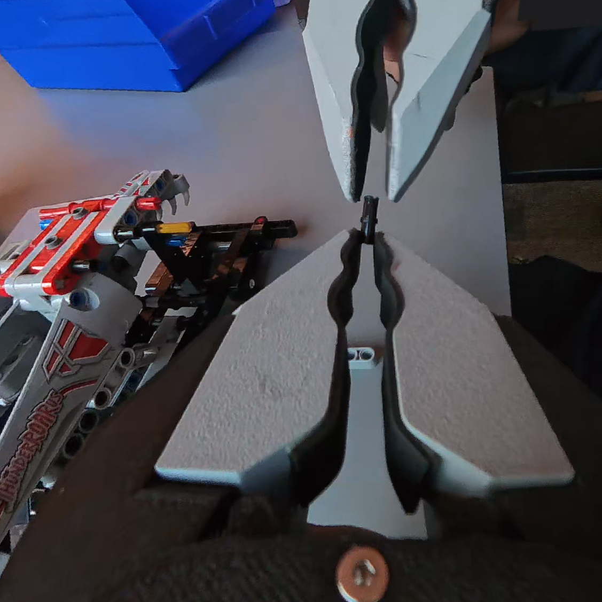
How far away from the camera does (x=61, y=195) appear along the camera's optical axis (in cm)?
39.1

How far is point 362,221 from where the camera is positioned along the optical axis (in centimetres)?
13.9

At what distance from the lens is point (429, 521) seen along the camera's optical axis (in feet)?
0.474

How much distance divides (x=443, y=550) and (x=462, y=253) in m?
0.190

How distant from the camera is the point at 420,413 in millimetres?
72

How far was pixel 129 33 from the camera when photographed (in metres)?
0.406

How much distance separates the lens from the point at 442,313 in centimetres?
9.3

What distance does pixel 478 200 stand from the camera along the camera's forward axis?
0.775ft

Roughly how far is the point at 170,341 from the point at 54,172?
0.966ft

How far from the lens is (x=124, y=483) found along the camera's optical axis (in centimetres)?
7.0

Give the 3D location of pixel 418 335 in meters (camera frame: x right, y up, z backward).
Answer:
(0.025, -0.007, -0.088)

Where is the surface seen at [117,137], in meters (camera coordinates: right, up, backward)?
(-0.167, 0.158, -0.430)

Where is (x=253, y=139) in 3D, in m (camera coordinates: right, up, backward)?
(-0.035, 0.134, -0.355)

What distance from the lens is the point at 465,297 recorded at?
0.315ft
